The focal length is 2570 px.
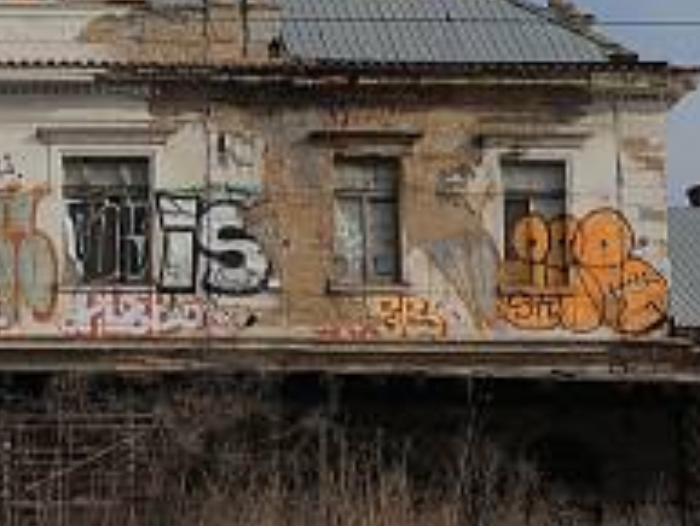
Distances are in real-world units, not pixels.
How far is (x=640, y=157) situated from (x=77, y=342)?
6850 mm

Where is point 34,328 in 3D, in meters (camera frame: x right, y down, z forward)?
(-3.54, 0.74, 28.94)

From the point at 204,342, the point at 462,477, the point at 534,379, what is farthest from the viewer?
the point at 204,342

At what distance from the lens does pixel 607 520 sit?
65.2 feet

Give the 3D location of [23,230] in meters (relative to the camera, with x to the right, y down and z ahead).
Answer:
(-3.69, -0.37, 29.13)

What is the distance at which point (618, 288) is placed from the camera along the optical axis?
30.2 metres

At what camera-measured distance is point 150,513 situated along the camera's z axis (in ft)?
58.7

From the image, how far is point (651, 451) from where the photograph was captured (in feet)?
84.7

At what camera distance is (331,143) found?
97.6ft

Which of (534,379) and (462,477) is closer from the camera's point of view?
(462,477)

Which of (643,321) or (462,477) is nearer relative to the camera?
(462,477)

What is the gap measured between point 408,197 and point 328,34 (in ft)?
7.51

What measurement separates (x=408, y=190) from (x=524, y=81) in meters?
1.83

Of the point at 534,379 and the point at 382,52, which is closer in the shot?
the point at 534,379

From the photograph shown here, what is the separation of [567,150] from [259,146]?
3566mm

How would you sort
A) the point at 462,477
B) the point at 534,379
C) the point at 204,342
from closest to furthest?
the point at 462,477 < the point at 534,379 < the point at 204,342

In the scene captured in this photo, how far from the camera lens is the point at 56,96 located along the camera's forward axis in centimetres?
2927

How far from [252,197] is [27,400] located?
25.3 ft

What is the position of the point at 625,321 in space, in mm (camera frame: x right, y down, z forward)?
(3103, 660, 30140)

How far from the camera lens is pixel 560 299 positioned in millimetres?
30030

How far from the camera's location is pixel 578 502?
77.6ft

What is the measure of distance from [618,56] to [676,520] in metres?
9.56

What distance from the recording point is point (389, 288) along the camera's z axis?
2968cm
